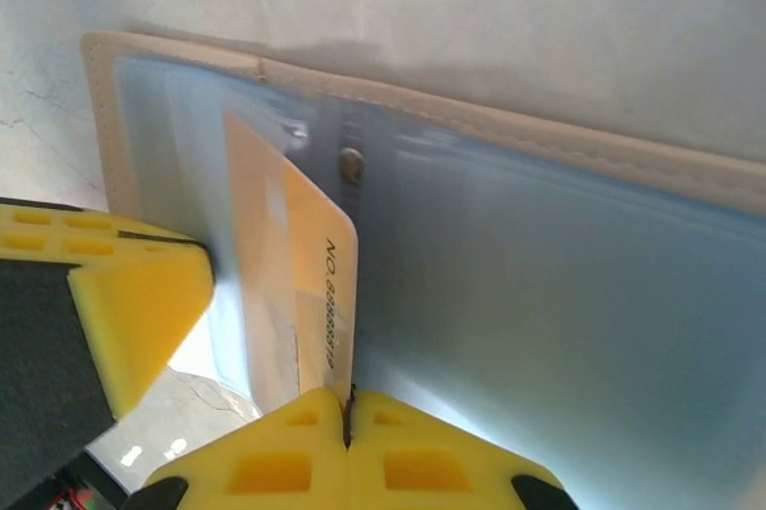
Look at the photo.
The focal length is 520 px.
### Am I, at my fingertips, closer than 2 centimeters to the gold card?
no

